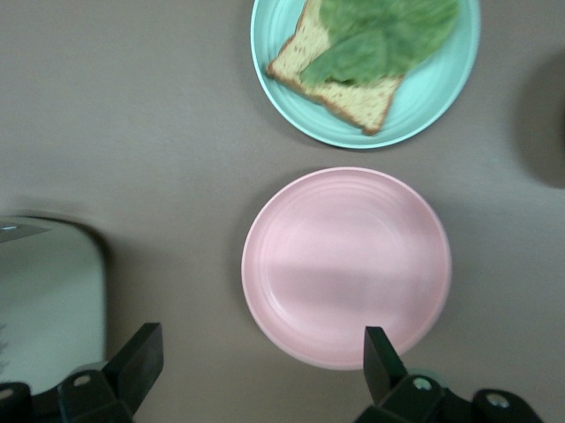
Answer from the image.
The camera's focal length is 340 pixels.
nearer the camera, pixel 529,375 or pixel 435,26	pixel 435,26
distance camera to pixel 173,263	354 millimeters
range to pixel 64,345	284 millimeters
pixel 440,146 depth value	332 millimeters
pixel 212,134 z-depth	336 millimeters
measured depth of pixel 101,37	327 millimeters
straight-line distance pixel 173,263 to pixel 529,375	392 millimeters
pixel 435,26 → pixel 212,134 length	222 millimeters
